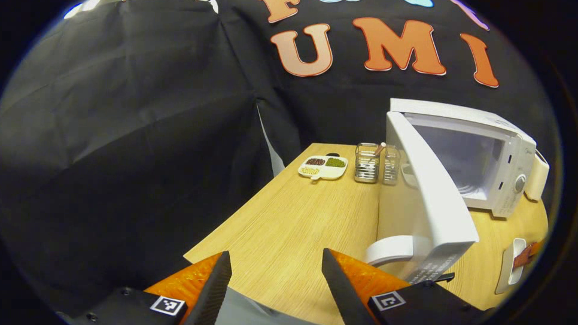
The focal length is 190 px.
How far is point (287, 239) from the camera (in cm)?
38.0
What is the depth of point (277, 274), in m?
0.302
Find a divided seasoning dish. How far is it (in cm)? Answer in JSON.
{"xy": [324, 167], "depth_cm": 61.9}
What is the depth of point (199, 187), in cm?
81.5
